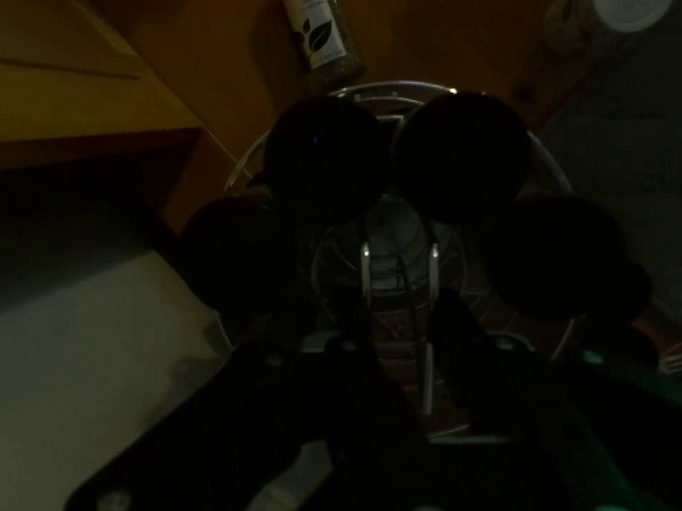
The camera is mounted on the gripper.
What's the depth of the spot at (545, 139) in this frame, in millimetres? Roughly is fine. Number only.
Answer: 394
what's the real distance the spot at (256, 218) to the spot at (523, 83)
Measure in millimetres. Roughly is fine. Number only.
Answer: 290
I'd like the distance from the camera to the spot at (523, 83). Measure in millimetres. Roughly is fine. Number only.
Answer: 394
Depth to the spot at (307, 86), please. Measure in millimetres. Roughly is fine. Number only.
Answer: 403
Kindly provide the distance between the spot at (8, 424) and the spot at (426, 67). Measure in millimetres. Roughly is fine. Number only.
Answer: 351
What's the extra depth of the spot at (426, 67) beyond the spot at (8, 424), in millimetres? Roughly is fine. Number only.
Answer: 157
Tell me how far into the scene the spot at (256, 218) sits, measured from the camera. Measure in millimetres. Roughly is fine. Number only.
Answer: 182
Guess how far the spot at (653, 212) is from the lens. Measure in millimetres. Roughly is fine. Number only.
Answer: 399
